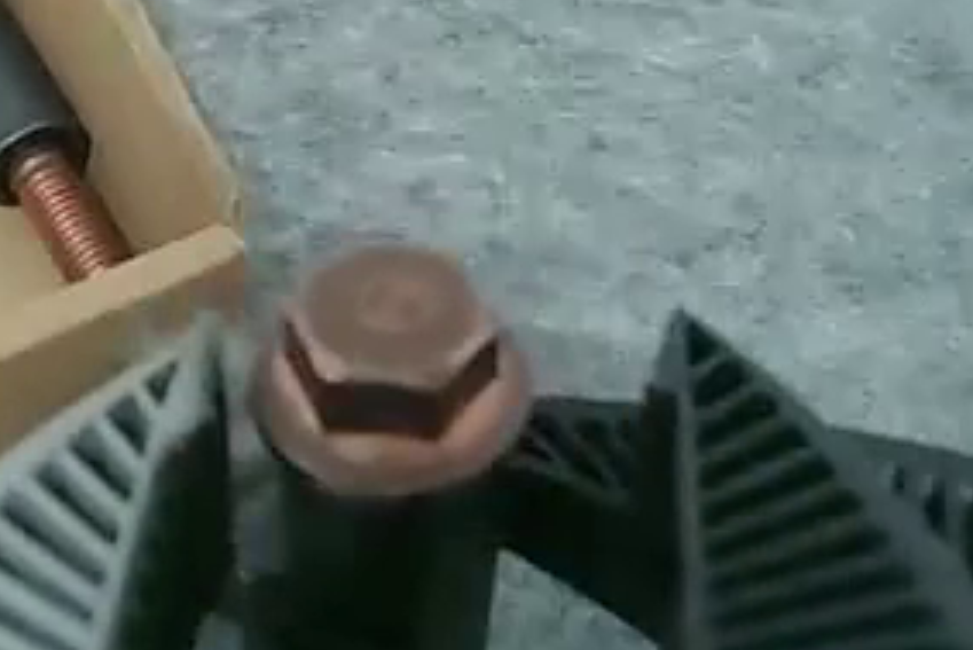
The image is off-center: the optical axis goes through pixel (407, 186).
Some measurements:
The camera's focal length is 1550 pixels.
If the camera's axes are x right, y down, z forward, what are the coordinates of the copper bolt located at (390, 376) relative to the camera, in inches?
(0.0, 0.5, 4.2)

